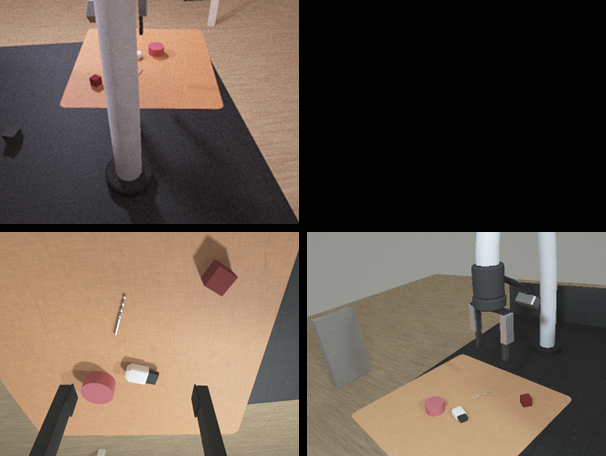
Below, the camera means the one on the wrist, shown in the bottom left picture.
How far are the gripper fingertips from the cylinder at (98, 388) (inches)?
7.1 in

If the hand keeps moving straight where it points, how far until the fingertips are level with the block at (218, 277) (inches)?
4.3 in

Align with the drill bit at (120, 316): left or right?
left

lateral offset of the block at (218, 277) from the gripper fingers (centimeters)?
7.7 cm right

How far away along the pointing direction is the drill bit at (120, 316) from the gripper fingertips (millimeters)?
131 mm

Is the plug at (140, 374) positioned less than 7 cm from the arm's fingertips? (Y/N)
N

